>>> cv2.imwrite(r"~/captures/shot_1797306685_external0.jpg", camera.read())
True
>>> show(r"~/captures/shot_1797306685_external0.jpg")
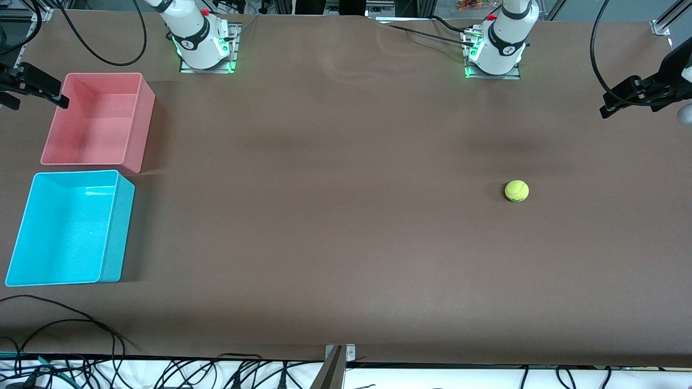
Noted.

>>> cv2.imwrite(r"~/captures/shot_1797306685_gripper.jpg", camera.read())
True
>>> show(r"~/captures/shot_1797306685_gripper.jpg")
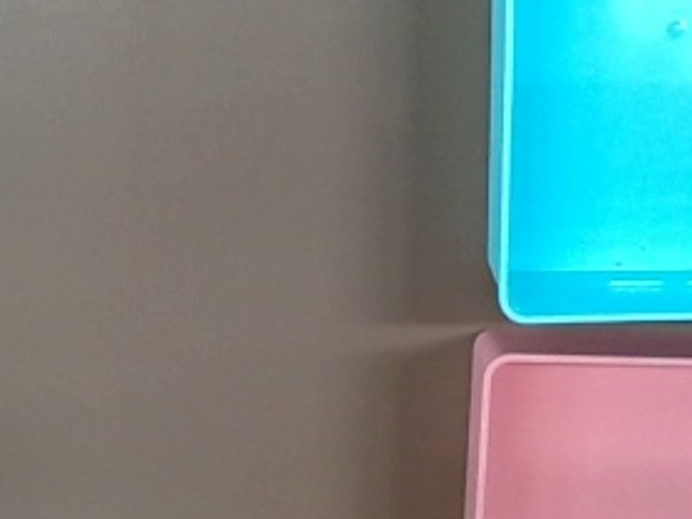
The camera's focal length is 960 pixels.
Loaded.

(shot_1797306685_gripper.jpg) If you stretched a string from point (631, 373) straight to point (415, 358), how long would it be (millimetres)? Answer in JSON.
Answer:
{"value_mm": 139}
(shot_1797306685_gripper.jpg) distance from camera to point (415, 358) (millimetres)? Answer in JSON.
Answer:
{"value_mm": 625}
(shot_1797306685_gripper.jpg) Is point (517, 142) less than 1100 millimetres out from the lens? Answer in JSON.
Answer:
{"value": true}
